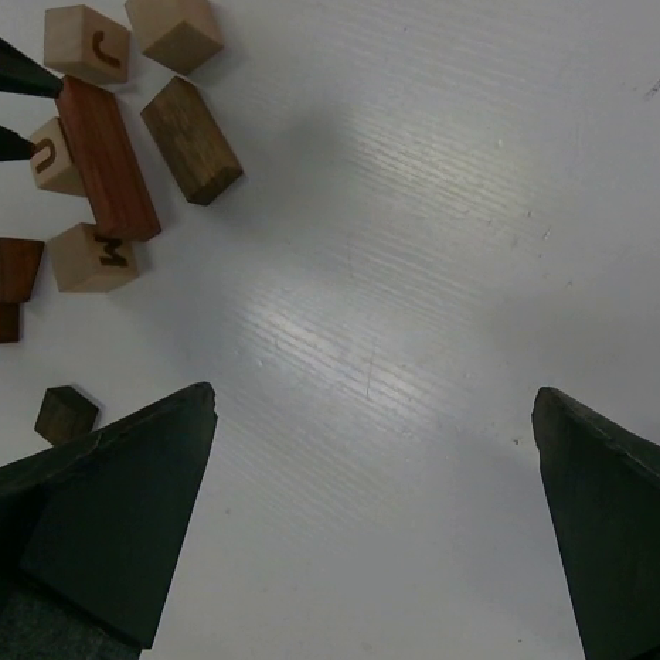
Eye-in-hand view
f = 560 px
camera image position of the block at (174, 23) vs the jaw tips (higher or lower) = higher
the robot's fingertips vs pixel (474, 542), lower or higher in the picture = higher
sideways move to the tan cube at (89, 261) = left by 15.3cm
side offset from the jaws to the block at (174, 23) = left by 9.8cm
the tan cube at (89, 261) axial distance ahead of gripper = 12.8cm
